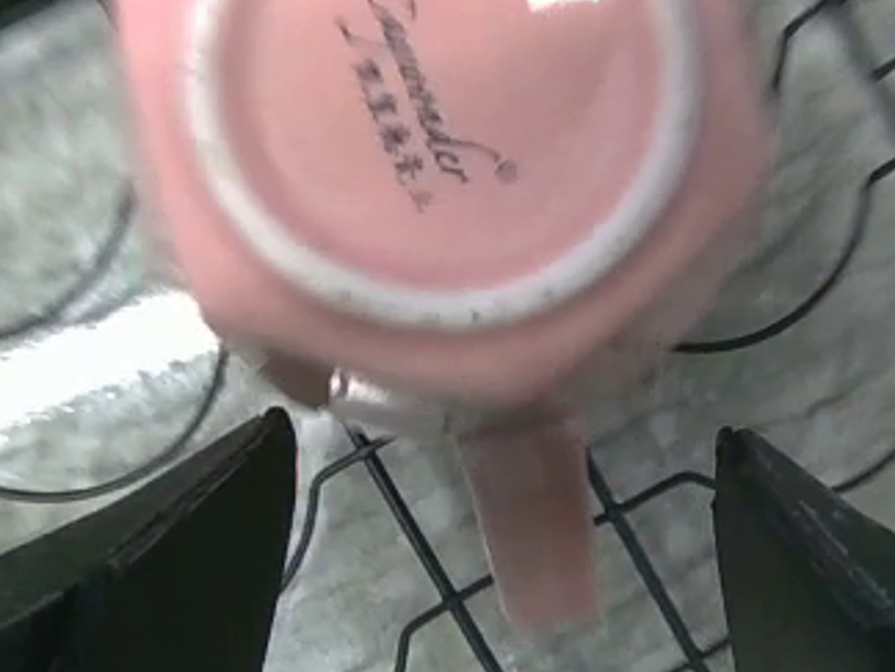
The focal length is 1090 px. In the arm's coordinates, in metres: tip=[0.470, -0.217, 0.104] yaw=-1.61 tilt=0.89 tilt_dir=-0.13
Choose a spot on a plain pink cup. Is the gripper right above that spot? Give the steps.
Plain pink cup: at (443, 70)
Where the gripper would land: (478, 401)
Gap right in the picture: about -0.010 m
Gap up in the picture: about 0.041 m
Picture right, in the arm's axes = (cos(yaw), sin(yaw)) = (cos(-1.61), sin(-1.61)) = (-0.039, -0.999)
Picture up, in the arm's axes = (-sin(yaw), cos(yaw)) = (0.999, -0.039)
Move = gap right * picture right + gap up * picture up = -0.010 * (-0.039, -0.999) + 0.041 * (0.999, -0.039) = (0.041, 0.008) m
Goal = tip + move = (0.470, -0.217) + (0.041, 0.008) = (0.511, -0.209) m
Length of the move = sqrt(0.041^2 + 0.008^2) = 0.042 m
Lined up (within 0.02 m)? 0.042 >= 0.02, so no
